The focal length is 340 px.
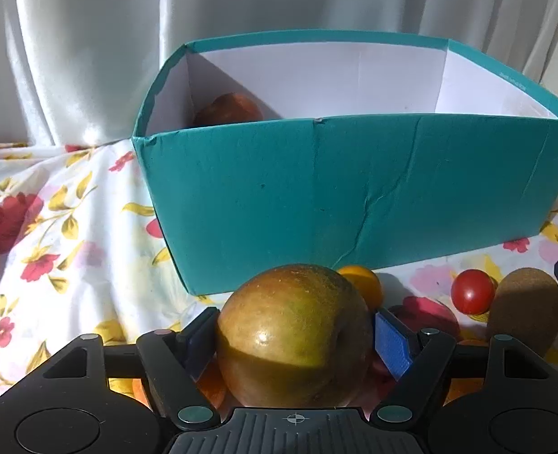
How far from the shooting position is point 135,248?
234mm

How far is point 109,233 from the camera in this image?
247 mm

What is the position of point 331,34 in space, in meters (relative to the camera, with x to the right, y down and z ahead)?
(0.050, -0.191, 0.293)

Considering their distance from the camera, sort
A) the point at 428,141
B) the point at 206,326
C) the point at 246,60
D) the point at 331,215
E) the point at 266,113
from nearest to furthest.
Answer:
1. the point at 206,326
2. the point at 428,141
3. the point at 331,215
4. the point at 246,60
5. the point at 266,113

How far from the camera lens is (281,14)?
1.122 ft

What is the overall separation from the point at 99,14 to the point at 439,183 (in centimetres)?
34.4

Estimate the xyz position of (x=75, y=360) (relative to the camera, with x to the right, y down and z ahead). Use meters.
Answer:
(-0.059, 0.038, 0.079)

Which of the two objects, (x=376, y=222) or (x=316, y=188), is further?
(x=376, y=222)

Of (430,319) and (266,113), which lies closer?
(430,319)

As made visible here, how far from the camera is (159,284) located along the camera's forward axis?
212mm

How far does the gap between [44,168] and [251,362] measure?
0.355m

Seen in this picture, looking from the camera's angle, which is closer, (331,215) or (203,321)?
(203,321)

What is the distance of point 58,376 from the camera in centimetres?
7.1

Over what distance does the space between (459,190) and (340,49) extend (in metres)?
0.209

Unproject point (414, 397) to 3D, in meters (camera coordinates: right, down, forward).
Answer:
(0.030, 0.038, 0.064)

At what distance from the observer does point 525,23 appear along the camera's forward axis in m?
0.418

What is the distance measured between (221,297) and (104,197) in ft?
0.540

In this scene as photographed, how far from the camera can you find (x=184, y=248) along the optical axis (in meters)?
0.176

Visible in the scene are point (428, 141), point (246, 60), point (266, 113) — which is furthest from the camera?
point (266, 113)

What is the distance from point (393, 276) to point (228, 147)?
5.34 inches

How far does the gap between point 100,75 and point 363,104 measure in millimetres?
292

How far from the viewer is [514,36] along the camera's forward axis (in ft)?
1.432

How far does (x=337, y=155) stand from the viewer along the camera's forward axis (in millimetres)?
148
